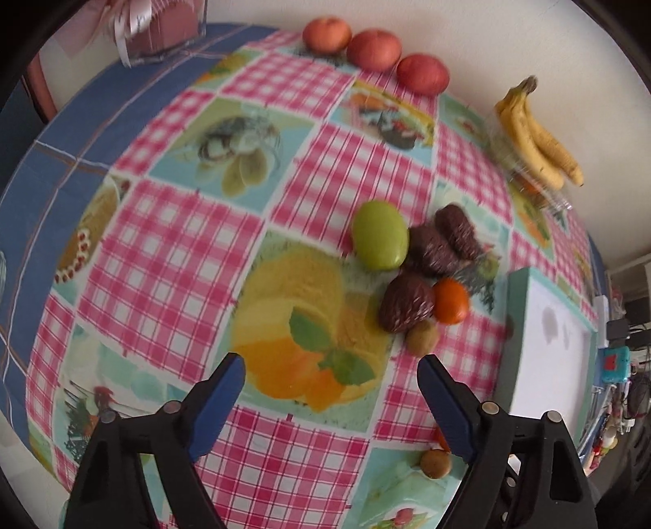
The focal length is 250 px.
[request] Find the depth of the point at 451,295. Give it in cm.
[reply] 16.3cm
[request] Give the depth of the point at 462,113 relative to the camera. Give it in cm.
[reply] 28.8cm
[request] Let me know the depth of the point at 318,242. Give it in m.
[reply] 0.175m
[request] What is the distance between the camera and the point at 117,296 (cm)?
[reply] 12.9cm
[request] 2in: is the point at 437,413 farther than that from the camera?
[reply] Yes
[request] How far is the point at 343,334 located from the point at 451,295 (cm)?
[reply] 8.2cm
